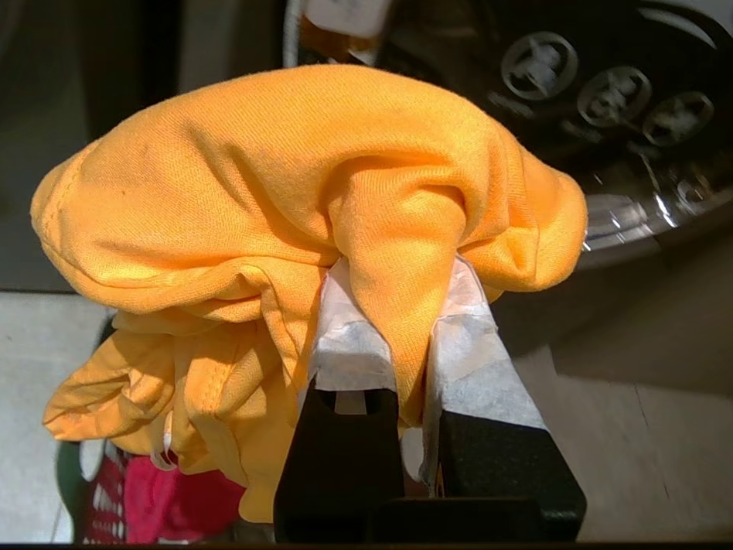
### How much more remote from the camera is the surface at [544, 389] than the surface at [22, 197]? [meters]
0.433

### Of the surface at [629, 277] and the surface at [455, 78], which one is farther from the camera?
surface at [629, 277]

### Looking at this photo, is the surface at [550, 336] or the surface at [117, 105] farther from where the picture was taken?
surface at [550, 336]

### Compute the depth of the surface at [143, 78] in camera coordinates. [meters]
0.440

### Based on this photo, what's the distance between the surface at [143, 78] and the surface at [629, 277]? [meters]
0.644

